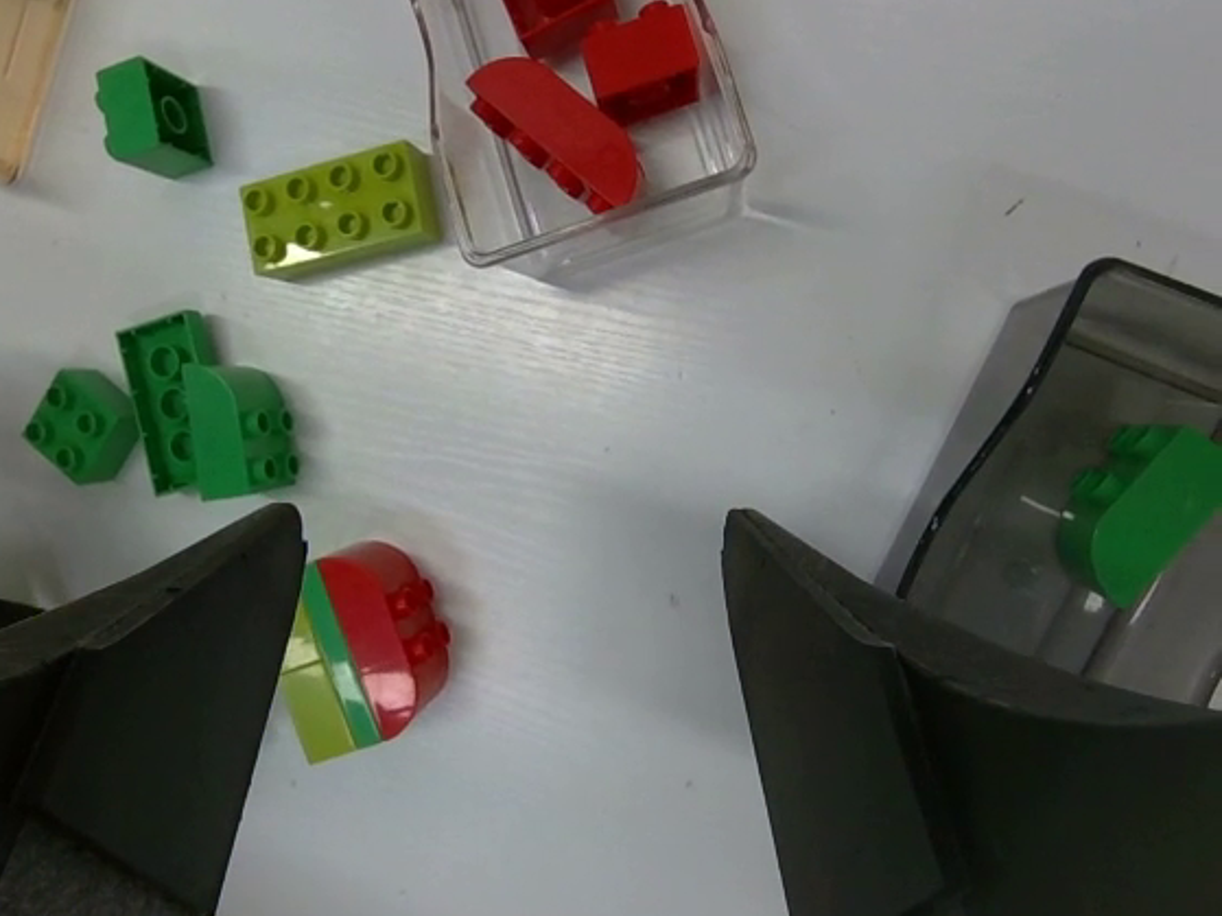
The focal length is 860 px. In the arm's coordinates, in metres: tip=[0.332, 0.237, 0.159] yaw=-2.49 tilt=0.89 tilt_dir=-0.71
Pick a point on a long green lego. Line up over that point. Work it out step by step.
Long green lego: pixel (243, 425)
Spot straight below the gripper: (635, 472)
Offset right in the picture ≈ -0.128 m
Offset up in the picture ≈ 0.016 m
Picture right, in the arm's axes = (cos(yaw), sin(yaw)) = (cos(-2.49), sin(-2.49)) = (-0.795, -0.606)
Picture up, in the arm's axes = (-sin(yaw), cos(yaw)) = (0.606, -0.795)
Move = offset right * picture right + offset up * picture up = -0.128 * (-0.795, -0.606) + 0.016 * (0.606, -0.795) = (0.111, 0.065) m
Target = tip + move = (0.332, 0.237) + (0.111, 0.065) = (0.443, 0.302) m
Distance to move = sqrt(0.111^2 + 0.065^2) = 0.129 m
Lined up already (within 0.02 m)? 0.129 >= 0.02, so no
